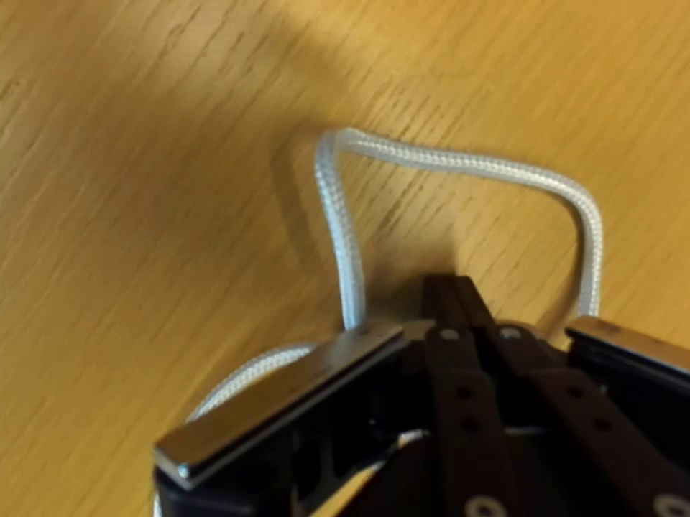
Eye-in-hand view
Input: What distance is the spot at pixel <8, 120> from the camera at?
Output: 14.0 cm.
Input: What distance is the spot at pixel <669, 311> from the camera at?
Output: 18.6 cm.
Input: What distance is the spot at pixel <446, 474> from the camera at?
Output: 7.4 cm.
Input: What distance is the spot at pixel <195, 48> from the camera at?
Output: 14.4 cm.
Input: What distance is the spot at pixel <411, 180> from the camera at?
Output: 16.1 cm.
